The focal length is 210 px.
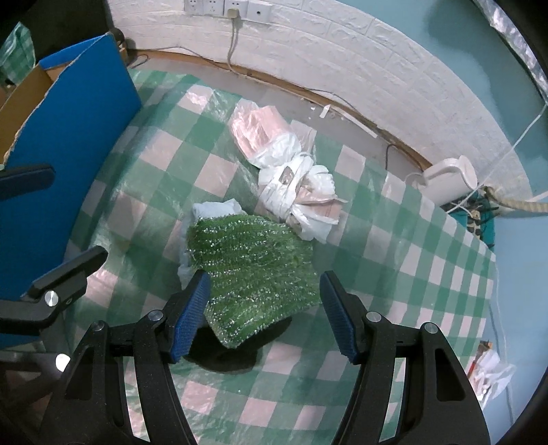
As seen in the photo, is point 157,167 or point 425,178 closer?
point 157,167

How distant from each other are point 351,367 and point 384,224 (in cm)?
16.1

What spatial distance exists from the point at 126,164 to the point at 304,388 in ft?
0.927

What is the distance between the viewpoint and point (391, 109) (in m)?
0.566

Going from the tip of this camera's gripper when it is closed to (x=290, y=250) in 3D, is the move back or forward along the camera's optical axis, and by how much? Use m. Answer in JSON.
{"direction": "forward", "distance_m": 0.023}

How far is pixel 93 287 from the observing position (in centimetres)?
13.7

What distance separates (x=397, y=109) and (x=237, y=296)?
775 mm

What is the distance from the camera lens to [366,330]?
67 millimetres

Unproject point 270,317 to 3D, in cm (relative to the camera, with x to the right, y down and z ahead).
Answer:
(0.3, 5.5, 11.2)

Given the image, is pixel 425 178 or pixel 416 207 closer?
pixel 416 207

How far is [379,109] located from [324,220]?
690mm

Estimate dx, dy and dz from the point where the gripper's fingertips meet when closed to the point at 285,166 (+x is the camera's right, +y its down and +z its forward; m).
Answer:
(0.015, -0.079, 0.030)

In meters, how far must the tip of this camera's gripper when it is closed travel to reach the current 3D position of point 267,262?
0.012

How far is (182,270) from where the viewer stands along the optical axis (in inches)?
5.47

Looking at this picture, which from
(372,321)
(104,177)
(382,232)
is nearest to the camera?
(372,321)

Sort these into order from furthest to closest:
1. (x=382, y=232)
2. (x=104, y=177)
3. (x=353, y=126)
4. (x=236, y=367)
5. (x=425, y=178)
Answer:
(x=353, y=126), (x=425, y=178), (x=382, y=232), (x=104, y=177), (x=236, y=367)

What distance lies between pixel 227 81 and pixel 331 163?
71.3 cm

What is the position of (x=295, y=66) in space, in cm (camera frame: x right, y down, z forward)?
(10.7, -54.0, 58.7)

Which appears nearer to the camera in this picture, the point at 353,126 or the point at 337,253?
the point at 337,253

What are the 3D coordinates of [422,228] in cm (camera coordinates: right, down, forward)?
(19.2, 0.8, 20.5)

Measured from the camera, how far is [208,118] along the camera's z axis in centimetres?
19.0

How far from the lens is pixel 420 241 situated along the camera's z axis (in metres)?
0.205

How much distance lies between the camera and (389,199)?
20.3 centimetres

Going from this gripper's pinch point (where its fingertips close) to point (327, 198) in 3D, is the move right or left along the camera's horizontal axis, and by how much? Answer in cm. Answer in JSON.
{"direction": "right", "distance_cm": 4.5}

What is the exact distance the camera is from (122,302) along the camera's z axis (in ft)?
0.480

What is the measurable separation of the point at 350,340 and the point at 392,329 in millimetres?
17

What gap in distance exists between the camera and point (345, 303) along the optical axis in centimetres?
8.2
